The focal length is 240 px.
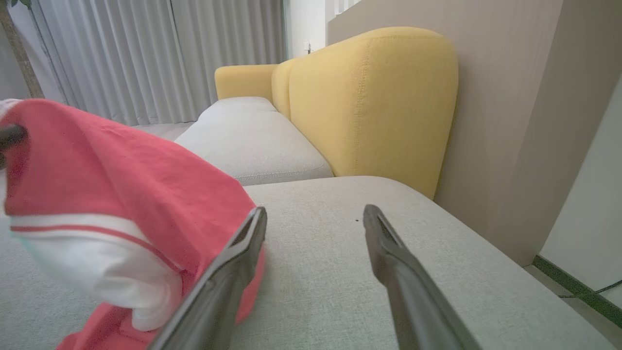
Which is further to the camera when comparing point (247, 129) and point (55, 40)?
point (55, 40)

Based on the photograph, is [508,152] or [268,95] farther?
[268,95]

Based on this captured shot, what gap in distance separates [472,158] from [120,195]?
0.716m

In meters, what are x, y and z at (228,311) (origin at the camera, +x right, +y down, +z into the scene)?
(-0.024, 0.034, 0.068)

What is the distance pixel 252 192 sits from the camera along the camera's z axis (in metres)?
0.447

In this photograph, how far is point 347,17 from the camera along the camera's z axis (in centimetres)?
127.8

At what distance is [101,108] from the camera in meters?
2.983

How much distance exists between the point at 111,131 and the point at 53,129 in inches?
1.29

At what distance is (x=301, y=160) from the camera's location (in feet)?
2.324

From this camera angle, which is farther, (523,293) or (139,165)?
(523,293)

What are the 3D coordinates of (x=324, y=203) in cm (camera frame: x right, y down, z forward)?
(2.2, 1.6, 40.2)

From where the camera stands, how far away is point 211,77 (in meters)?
3.179

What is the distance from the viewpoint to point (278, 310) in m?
0.224

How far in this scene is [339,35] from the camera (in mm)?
1426

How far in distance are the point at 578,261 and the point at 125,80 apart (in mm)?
4180

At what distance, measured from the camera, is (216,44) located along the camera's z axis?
304.4 cm

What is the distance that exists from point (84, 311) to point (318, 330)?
0.221m
